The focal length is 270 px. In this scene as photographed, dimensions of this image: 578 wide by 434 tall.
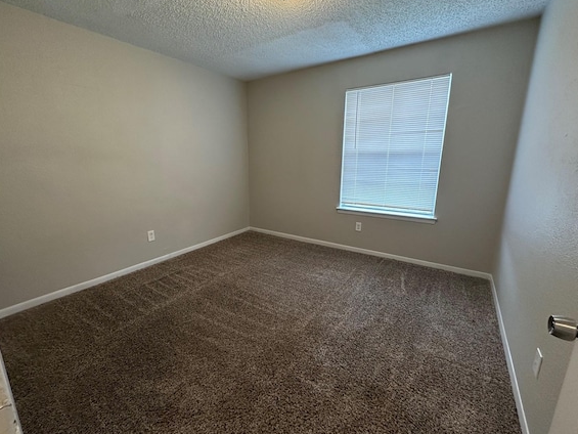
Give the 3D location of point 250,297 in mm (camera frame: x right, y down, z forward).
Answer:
(-361, 729, 2455)

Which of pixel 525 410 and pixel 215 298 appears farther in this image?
pixel 215 298

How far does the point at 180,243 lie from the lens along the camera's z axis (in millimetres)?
3439

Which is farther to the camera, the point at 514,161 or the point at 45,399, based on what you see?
the point at 514,161

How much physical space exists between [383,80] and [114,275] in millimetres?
3613

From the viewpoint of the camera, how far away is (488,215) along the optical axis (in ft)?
9.15

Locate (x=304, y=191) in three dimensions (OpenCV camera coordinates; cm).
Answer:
(21, -36, 390)

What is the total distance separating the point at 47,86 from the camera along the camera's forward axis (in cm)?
211

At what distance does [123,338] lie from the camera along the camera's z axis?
6.18ft

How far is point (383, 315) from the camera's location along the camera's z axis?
224 centimetres

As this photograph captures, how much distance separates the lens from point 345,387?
156 centimetres

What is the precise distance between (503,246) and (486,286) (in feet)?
1.79

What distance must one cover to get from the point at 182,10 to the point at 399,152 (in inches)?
98.8

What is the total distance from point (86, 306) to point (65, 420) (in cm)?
115

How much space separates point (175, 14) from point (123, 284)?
97.3 inches

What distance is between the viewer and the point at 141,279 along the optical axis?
2.74m

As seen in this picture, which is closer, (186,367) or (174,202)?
(186,367)

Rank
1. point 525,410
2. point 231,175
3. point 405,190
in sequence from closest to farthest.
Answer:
point 525,410, point 405,190, point 231,175

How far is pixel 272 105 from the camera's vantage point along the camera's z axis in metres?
3.87

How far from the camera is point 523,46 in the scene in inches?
94.9

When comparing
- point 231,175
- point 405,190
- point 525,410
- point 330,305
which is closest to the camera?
point 525,410

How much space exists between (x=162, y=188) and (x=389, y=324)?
8.95 ft

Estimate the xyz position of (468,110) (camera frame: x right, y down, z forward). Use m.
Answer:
(1.73, -1.04, 2.73)
